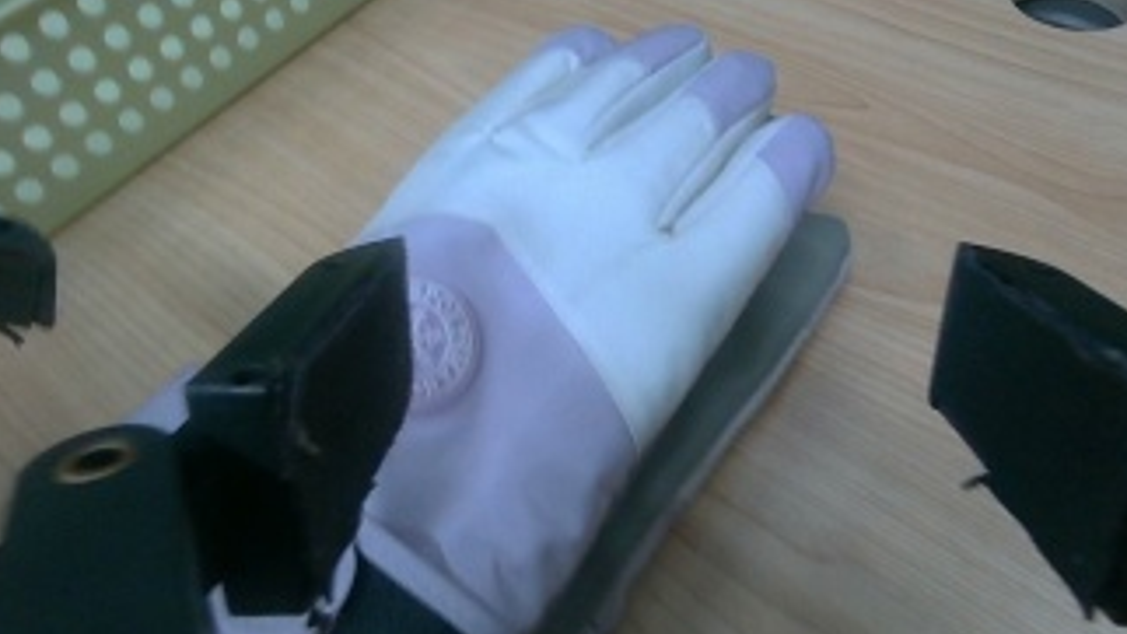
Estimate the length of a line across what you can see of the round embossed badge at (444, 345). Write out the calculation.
Real span ≈ 2.4 cm
Opposite edges: (444, 288), (444, 401)
Span in the image = 401 - 288 = 113 px
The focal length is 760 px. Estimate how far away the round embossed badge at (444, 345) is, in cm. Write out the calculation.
Depth = focal length · real span / span in the image = 760 · 2.4 / 113 = 16.1 cm
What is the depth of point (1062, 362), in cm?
7.5
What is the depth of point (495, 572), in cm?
13.9
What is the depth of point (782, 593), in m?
0.188
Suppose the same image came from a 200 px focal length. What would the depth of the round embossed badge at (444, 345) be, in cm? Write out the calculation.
Depth = focal length · real span / span in the image = 200 · 2.4 / 113 = 4.2 cm
